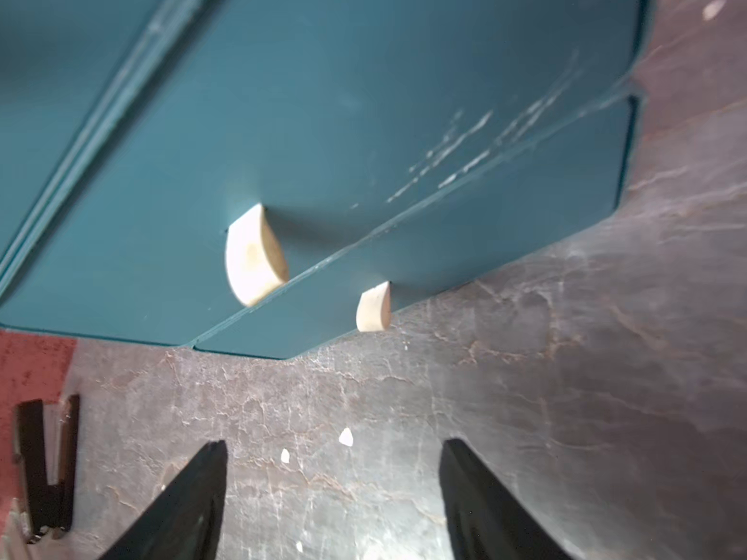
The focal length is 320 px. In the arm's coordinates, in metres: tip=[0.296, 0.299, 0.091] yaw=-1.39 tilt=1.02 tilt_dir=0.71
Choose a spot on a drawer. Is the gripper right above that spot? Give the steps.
Drawer: pixel (542, 193)
Going straight down, the gripper lands at: (436, 442)
Error right in the image ≈ 0.065 m
Error up in the image ≈ 0.076 m
Image right, in the arm's axes = (cos(yaw), sin(yaw)) = (cos(-1.39), sin(-1.39)) = (0.180, -0.984)
Image up, in the arm's axes = (-sin(yaw), cos(yaw)) = (0.984, 0.180)
Move = error right × image right + error up × image up = 0.065 × (0.180, -0.984) + 0.076 × (0.984, 0.180) = (0.086, -0.050) m
Goal = tip + move = (0.296, 0.299) + (0.086, -0.050) = (0.382, 0.249) m
Distance to move = √(0.086² + (-0.050)²) = 0.099 m
Lined up (within 0.02 m)? 0.099 ≥ 0.02, so no
